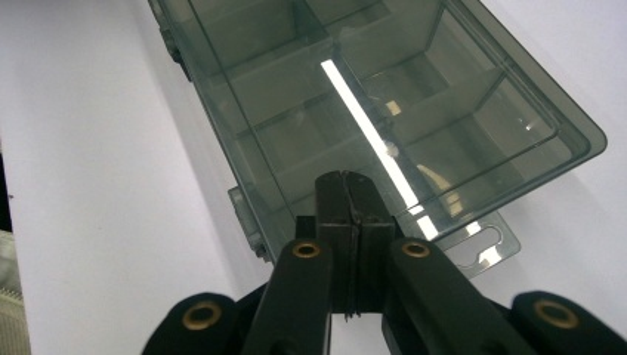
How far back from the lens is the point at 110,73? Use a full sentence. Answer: The estimated depth of the point at 110,73 from the camera is 20.2 centimeters.
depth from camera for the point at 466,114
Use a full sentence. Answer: In camera coordinates, the point at 466,114 has a depth of 17.5 centimeters.
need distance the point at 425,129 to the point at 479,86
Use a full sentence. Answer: The distance of the point at 425,129 from the point at 479,86 is about 3.3 centimeters.
